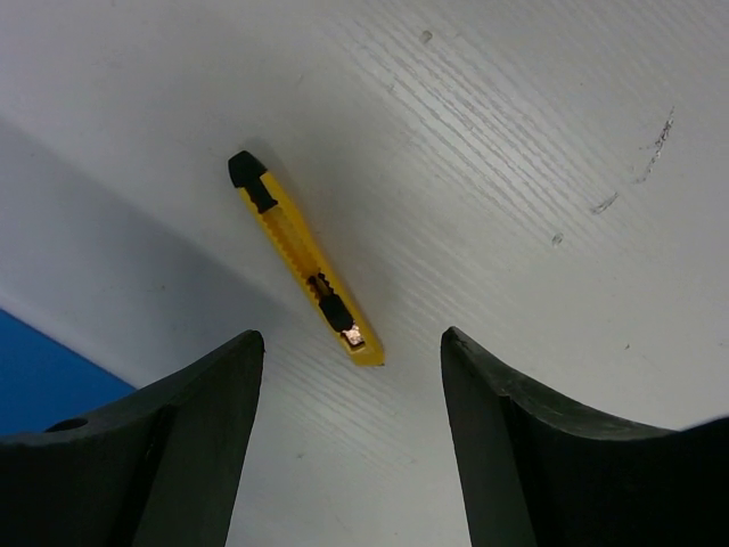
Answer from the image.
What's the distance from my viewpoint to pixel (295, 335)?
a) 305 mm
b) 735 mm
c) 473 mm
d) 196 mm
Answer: d
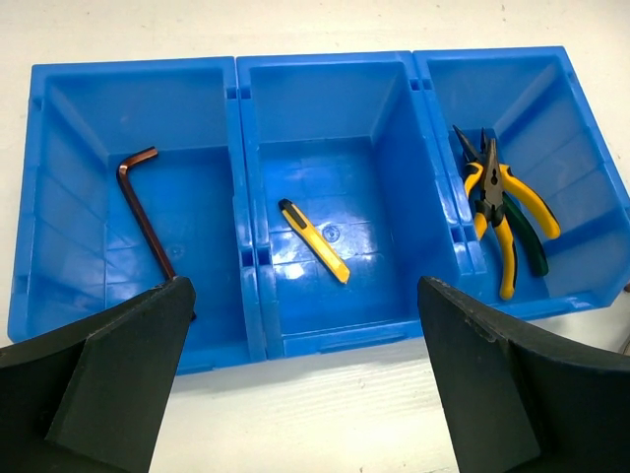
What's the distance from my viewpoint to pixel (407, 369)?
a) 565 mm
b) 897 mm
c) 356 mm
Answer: c
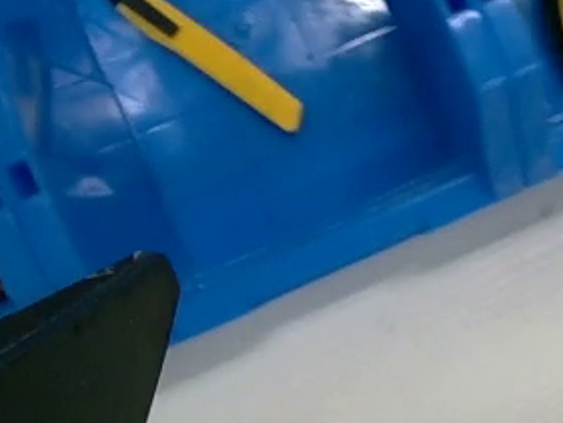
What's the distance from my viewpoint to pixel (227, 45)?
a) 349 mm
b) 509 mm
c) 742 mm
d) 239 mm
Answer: a
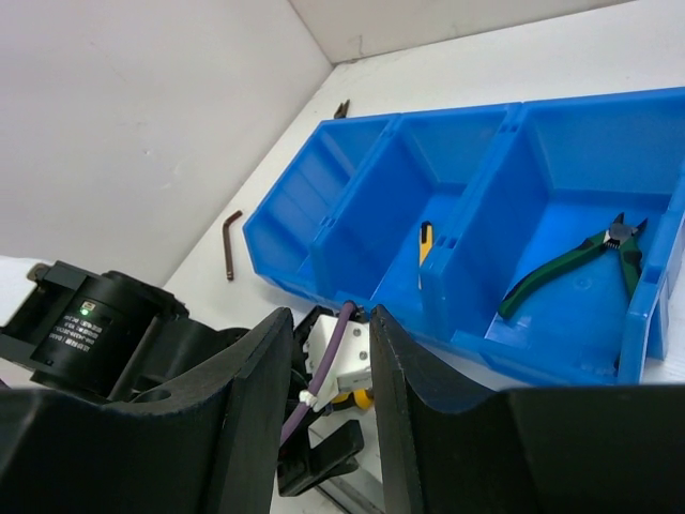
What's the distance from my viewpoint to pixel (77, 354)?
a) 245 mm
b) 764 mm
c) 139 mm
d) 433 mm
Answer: a
